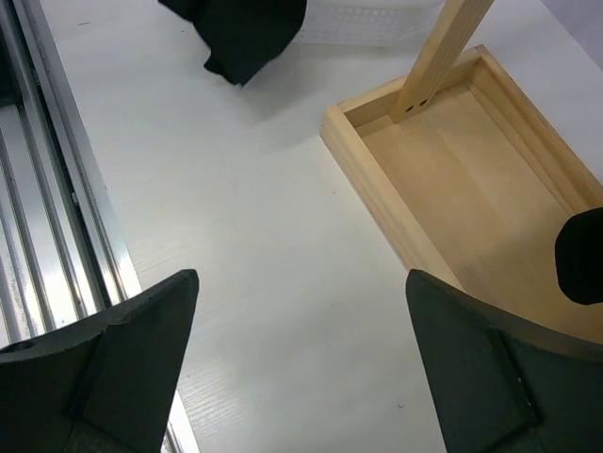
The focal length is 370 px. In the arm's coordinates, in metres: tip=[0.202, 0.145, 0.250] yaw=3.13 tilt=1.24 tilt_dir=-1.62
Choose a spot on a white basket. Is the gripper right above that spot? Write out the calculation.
White basket: pixel (367, 24)
Spot straight below the gripper: (275, 335)
Offset right in the picture ≈ 0.094 m
Offset up in the picture ≈ 0.339 m
Picture right, in the arm's axes = (cos(yaw), sin(yaw)) = (cos(3.13), sin(3.13)) = (-1.000, 0.012)
Picture up, in the arm's axes = (-sin(yaw), cos(yaw)) = (-0.012, -1.000)
Move = offset right * picture right + offset up * picture up = 0.094 * (-1.000, 0.012) + 0.339 * (-0.012, -1.000) = (-0.098, -0.338) m
Target = tip + move = (0.202, 0.145) + (-0.098, -0.338) = (0.104, -0.193) m
Distance to move = sqrt((-0.098)^2 + (-0.338)^2) = 0.352 m
Lined up (within 0.02 m)? 0.352 >= 0.02, so no
